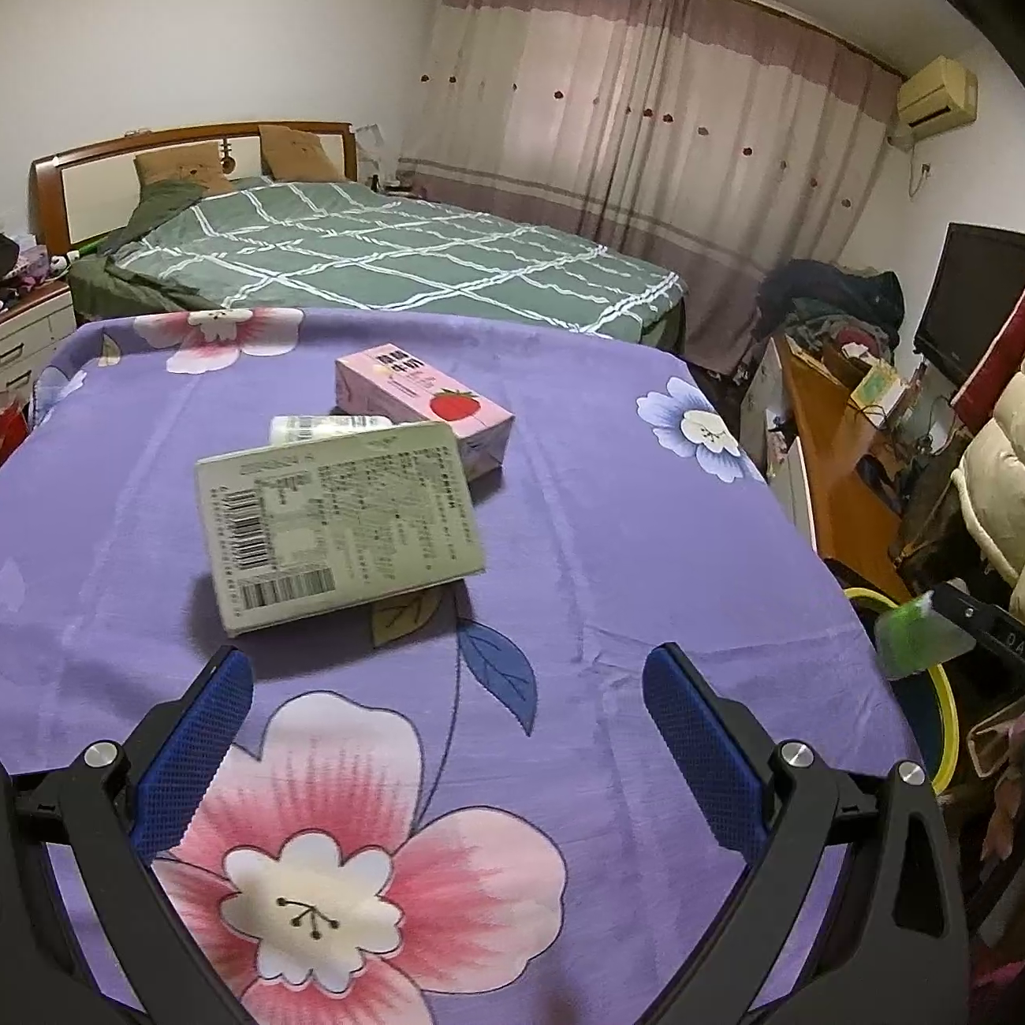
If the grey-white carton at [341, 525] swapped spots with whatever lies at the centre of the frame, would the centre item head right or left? Left.
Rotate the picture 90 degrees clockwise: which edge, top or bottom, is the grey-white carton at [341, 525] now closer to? Top.
